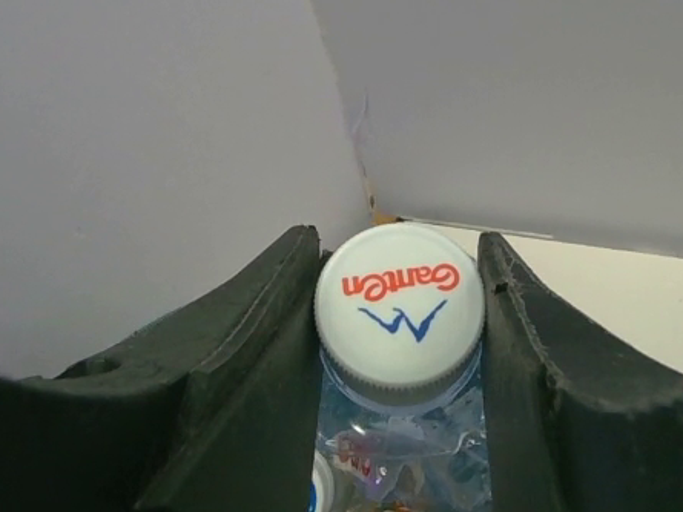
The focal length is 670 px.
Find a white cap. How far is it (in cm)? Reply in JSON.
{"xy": [396, 296], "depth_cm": 11.4}
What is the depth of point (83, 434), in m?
0.046
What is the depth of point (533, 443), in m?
0.069
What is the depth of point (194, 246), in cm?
51.2
